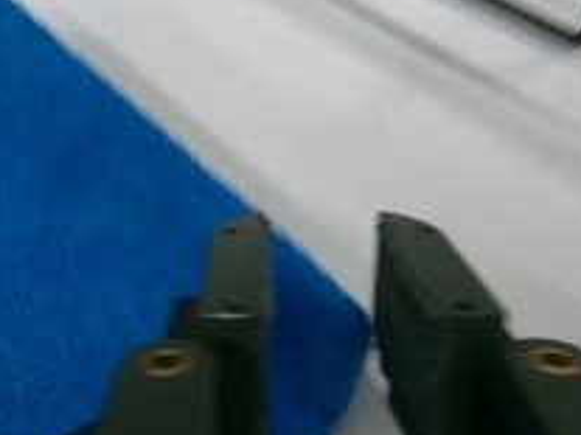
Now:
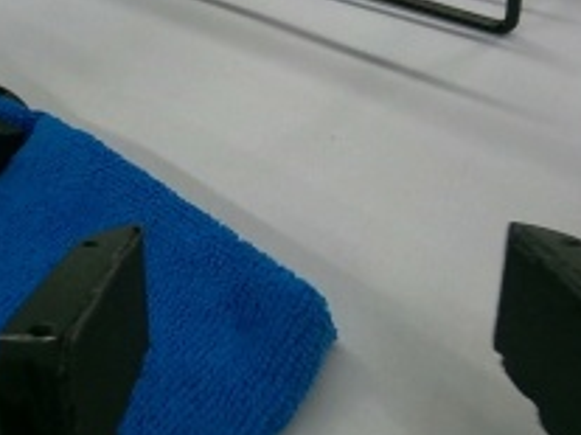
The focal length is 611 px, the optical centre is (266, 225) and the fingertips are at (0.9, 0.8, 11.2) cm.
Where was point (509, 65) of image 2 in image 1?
[577, 82]
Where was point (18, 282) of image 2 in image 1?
[7, 246]
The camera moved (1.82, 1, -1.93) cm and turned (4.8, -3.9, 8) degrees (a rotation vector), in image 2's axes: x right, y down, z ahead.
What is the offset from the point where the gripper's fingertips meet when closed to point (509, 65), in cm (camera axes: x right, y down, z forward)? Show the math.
Same point in image 1: (577, 82)
Lens distortion: small
Corrected for the turn = (577, 82) rotated by (-4.8, 3.9, -8) degrees = (604, 86)
Disparity in x = 604 - 509 = 95 px
Pixels from centre = 604 - 266 = 338 px
Depth = (focal length * move right - pixels from centre * move ahead) / disparity = (611 * 1.82 - 338 * (-1.93)) / 95 = (1112.02 - (-652.34)) / 95 = 1764.36 / 95 = 18.6 cm
Right of the camera = (x - centre x) * depth / focal length = (509 - 266) * 18.6 / 611 = 7.4 cm
Down from the camera = (y - centre y) * depth / focal length = (65 - 225) * 18.6 / 611 = -4.9 cm
From the fingertips = (right, down, depth) - fingertips = (7.4, -4.9, 18.6) - (0.9, 0.8, 11.2) = (6.5, -5.7, 7.4) cm
If I closed now, would that point be between the fingertips? no
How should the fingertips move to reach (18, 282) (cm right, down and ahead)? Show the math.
Same point in image 1: (7, 246)
Lens distortion: small
Corrected for the turn = (7, 246) rotated by (-4.8, 3.9, -8) degrees = (61, 329)
Disparity in y = 329 - 282 = 47 px
Pixels from centre = 329 - 225 = 104 px
Depth = (focal length * move down - pixels from centre * move ahead) / disparity = (611 * 1 - 104 * (-1.93)) / 47 = (611 - (-200.72)) / 47 = 811.72 / 47 = 17.3 cm
Right of the camera = (x - centre x) * depth / focal length = (18 - 266) * 17.3 / 611 = -7.0 cm
Down from the camera = (y - centre y) * depth / focal length = (282 - 225) * 17.3 / 611 = 1.6 cm
From the fingertips = (right, down, depth) - fingertips = (-7.0, 1.6, 17.3) - (0.9, 0.8, 11.2) = (-7.9, 0.8, 6.1) cm
If I closed now, would that point be between the fingertips? no
